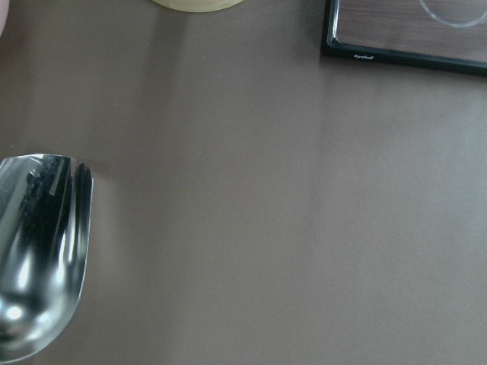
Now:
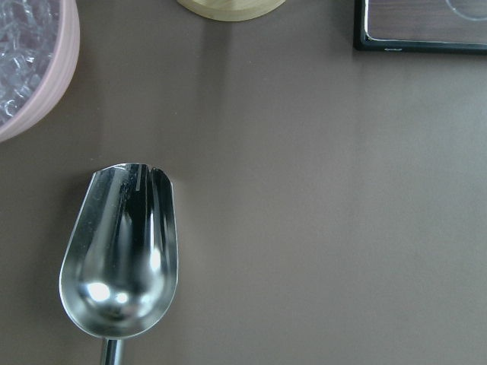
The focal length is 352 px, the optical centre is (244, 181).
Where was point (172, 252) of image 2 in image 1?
[83, 262]
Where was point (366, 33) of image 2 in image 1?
[334, 36]
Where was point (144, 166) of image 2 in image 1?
[67, 159]
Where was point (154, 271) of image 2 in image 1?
[59, 286]
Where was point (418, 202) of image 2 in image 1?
[385, 233]
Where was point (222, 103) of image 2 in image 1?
[168, 99]
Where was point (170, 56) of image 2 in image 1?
[115, 42]
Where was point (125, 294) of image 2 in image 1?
[19, 309]
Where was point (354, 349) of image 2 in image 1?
out of view
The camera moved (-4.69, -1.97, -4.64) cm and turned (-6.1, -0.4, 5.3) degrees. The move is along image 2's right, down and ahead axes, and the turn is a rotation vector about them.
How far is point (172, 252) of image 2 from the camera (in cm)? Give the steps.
In image 1: (83, 262)
Lens distortion: small
Corrected for the turn = (83, 262) rotated by (6.1, 0.4, -5.3) degrees = (95, 237)
Disparity in x = 95 - 172 = -77 px
Pixels from centre = 95 - 244 = -149 px
Depth = (focal length * move right - pixels from centre * move ahead) / disparity = (352 * (-4.69) - (-149) * (-4.64)) / (-77) = (-1650.88 - 691.36) / (-77) = -2342.24 / (-77) = 30.4 cm
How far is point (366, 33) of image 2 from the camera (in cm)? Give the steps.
In image 1: (334, 36)
Lens distortion: small
Corrected for the turn = (334, 36) rotated by (6.1, 0.4, -5.3) degrees = (325, -19)
Disparity in y = -19 - 33 = -52 px
Pixels from centre = -19 - 181 = -200 px
Depth = (focal length * move down - pixels from centre * move ahead) / disparity = (352 * (-1.97) - (-200) * (-4.64)) / (-52) = (-693.44 - 928) / (-52) = -1621.44 / (-52) = 31.2 cm
